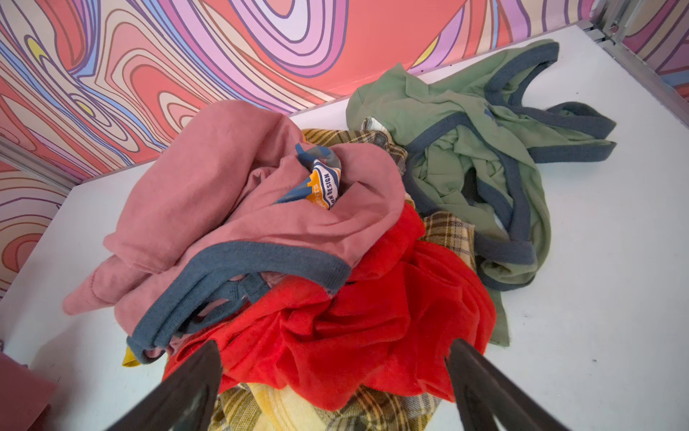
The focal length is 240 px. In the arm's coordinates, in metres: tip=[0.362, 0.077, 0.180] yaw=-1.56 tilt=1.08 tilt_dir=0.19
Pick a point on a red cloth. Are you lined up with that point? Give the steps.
Red cloth: pixel (372, 317)
Going straight down, the gripper lands at: (366, 364)
Offset right in the image ≈ 0.006 m
Offset up in the image ≈ 0.025 m
Image right, in the arm's axes = (cos(yaw), sin(yaw)) = (cos(-1.56), sin(-1.56)) = (0.011, -1.000)
Image up, in the arm's axes = (-sin(yaw), cos(yaw)) = (1.000, 0.011)
Move = offset right · image right + offset up · image up = 0.006 · (0.011, -1.000) + 0.025 · (1.000, 0.011) = (0.025, -0.006) m
Target = tip + move = (0.362, 0.077) + (0.025, -0.006) = (0.387, 0.071) m
Distance to move = √(0.025² + (-0.006)²) = 0.026 m
Lined up (within 0.02 m)? 0.026 ≥ 0.02, so no
